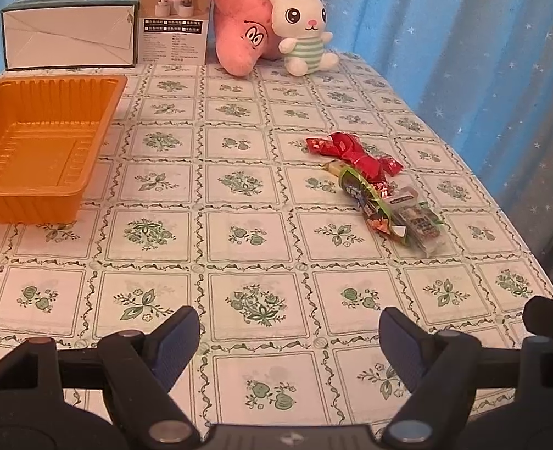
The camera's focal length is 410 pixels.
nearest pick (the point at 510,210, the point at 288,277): The point at 288,277
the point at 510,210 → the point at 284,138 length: 41.3 in
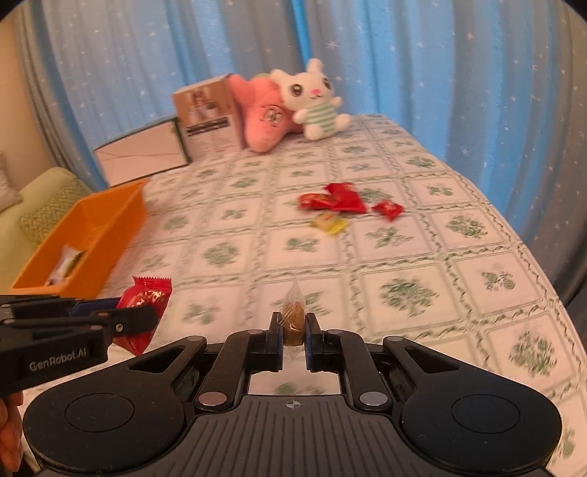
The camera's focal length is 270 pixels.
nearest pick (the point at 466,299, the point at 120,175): The point at 466,299
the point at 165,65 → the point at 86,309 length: 38.2 in
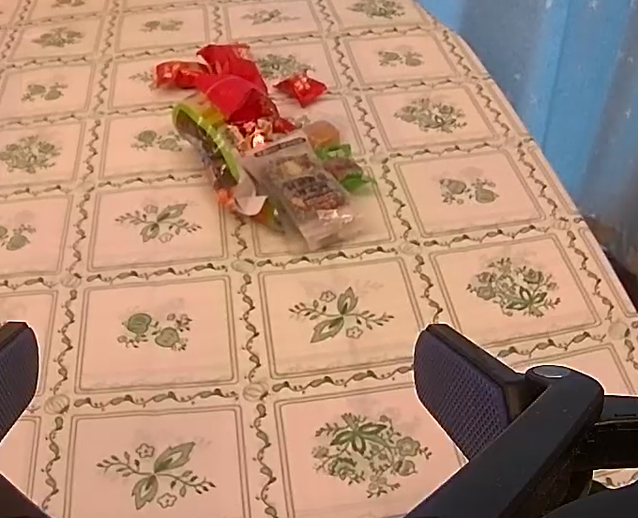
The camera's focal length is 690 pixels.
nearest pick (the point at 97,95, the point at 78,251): The point at 78,251
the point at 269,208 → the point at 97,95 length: 7.9 in
